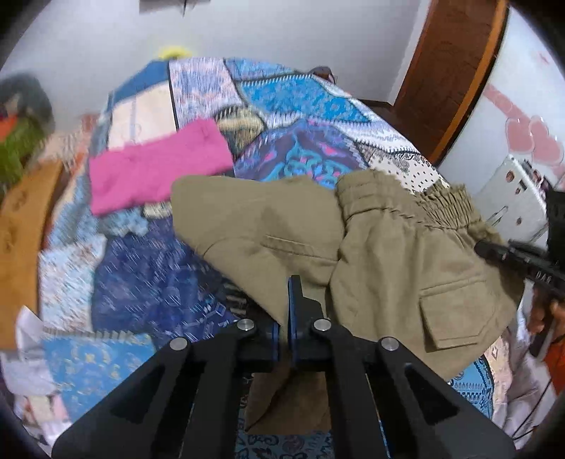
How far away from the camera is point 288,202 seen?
136 mm

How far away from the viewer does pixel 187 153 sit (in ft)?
1.07

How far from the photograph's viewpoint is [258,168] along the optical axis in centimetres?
24.1

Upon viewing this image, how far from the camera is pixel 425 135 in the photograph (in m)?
1.62

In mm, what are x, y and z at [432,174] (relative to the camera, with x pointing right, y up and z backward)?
(302, 108, -357)

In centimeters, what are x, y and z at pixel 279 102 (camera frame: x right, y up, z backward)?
(-1.0, 26.7, -41.1)

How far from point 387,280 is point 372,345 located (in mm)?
63

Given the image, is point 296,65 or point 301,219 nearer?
point 301,219

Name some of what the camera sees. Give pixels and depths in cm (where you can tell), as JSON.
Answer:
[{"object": "bed cover", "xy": [300, 95], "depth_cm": 44.5}, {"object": "folded pink garment", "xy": [155, 170], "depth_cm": 30.6}, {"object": "wooden door", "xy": [448, 71]}, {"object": "brown board", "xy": [21, 240]}, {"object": "white appliance", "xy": [512, 191]}]

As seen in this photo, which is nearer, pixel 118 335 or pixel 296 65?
pixel 118 335

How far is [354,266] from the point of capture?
12.3cm

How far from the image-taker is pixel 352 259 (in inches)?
4.88

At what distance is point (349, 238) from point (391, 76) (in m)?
2.41

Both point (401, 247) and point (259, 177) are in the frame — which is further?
point (259, 177)

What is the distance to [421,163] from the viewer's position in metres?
0.37

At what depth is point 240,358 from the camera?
63 millimetres

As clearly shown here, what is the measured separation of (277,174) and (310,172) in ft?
0.14

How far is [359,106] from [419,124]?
70.86 inches
